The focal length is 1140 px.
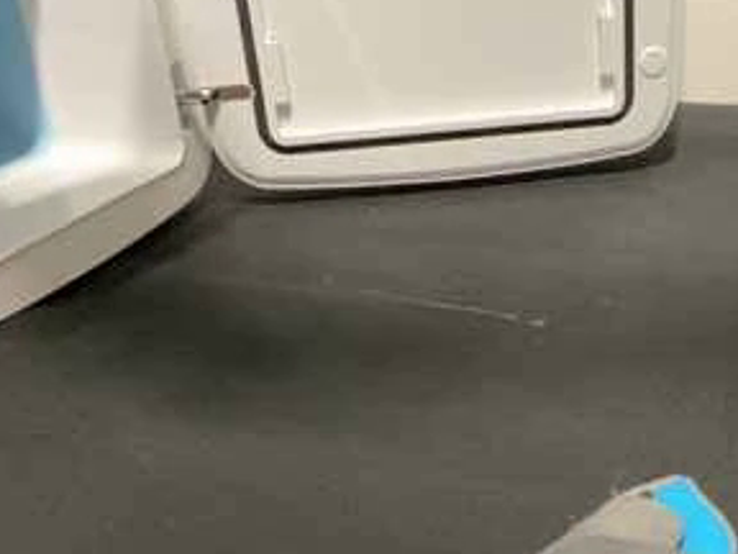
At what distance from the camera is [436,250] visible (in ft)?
1.885

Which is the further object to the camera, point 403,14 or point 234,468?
point 403,14

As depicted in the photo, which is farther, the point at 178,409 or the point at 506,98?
the point at 506,98

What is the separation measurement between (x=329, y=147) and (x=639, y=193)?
0.175 meters

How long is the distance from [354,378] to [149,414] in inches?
3.06

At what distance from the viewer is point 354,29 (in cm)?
64.3

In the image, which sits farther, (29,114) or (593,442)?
(29,114)

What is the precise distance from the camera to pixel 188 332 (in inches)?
20.19

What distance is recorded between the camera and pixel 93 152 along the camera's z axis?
26.59 inches

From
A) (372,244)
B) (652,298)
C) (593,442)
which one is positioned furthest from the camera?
(372,244)

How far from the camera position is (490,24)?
2.113ft

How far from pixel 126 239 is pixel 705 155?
33.3cm

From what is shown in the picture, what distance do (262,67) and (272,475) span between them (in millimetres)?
313

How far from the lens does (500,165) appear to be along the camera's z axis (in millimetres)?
660

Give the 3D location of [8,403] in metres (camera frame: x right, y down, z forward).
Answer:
(-0.137, 0.050, 0.464)

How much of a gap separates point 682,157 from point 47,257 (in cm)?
35.8

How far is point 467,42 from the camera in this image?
0.647m

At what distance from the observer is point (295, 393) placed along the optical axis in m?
0.445

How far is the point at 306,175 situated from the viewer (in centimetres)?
66.1

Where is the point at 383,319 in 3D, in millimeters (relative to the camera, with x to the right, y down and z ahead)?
(6, 18, 503)

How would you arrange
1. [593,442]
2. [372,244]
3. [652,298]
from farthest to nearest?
[372,244] → [652,298] → [593,442]

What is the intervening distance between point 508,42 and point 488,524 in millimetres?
365

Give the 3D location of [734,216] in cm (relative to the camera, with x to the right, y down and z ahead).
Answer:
(18.6, -3.2, 57.4)
